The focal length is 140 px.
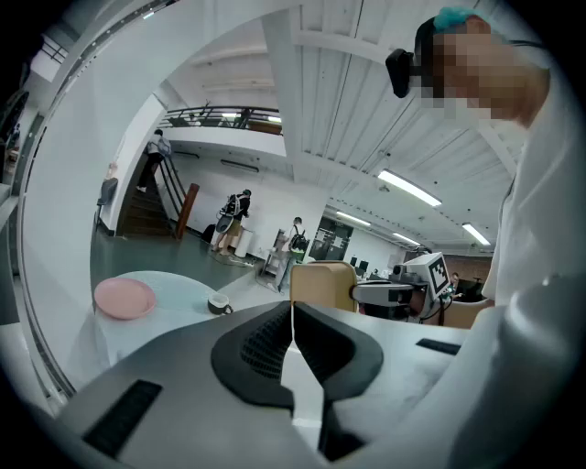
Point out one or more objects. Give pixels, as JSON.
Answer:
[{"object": "container", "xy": [323, 284]}]

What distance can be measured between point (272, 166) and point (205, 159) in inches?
102.46

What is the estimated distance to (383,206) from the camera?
362.5cm

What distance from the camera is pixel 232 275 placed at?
2.114 meters

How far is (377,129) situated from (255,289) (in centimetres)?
345.7

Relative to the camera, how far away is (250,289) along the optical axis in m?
2.644

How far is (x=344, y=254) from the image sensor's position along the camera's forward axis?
19.657ft

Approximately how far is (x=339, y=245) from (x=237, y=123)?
5.898m

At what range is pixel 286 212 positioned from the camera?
3832 mm

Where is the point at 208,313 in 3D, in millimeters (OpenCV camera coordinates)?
(-395, 376, 542)

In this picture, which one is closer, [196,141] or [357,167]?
[357,167]

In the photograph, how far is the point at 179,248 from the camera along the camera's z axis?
2187 mm

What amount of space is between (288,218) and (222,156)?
288.6 centimetres

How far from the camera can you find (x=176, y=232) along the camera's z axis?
8.441 feet

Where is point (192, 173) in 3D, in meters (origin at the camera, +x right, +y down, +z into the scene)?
(-3.518, -2.143, 4.056)

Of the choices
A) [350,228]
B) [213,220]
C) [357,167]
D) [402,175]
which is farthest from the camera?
[350,228]

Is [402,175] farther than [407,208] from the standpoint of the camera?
No

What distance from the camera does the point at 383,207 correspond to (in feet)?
12.097
